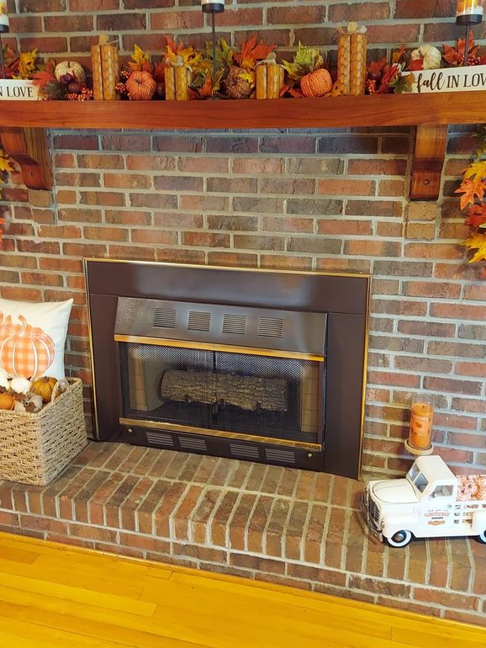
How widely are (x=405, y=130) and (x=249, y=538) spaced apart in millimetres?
1388

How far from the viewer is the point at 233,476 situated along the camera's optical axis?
2.22 m

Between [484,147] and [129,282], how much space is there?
4.23 feet

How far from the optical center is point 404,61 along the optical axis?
5.86 ft

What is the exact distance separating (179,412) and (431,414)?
3.04 feet

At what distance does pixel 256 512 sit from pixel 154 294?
85 centimetres

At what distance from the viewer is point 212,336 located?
2172mm

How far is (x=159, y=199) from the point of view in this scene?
215 cm

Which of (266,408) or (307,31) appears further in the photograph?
(266,408)

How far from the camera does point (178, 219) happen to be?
7.06ft

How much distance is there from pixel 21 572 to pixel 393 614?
4.03 ft

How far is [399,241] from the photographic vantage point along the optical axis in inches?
77.7

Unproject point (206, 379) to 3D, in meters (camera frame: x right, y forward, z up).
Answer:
(-0.14, 2.26, -0.20)

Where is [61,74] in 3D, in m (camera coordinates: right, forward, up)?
(-0.61, 1.96, 0.83)

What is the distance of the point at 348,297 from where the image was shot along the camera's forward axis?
2032mm

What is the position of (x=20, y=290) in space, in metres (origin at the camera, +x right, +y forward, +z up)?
(-0.90, 2.41, 0.13)

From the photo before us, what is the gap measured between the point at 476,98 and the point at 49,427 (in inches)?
67.9

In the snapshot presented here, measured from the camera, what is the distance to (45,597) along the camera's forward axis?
1.96 metres

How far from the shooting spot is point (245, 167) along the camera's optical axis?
203cm

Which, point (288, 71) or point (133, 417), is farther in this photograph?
point (133, 417)
